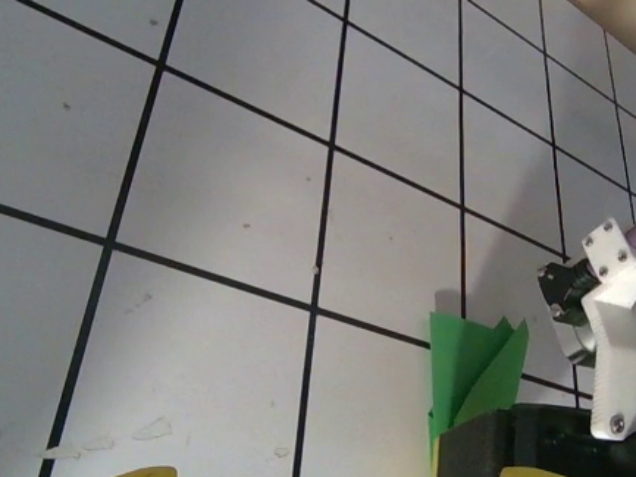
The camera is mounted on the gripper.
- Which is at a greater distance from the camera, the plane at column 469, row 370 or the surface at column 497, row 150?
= surface at column 497, row 150
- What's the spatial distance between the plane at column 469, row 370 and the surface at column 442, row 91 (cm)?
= 20
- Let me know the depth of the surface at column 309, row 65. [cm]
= 35
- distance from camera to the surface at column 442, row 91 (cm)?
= 41
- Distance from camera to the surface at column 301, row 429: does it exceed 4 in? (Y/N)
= Y.
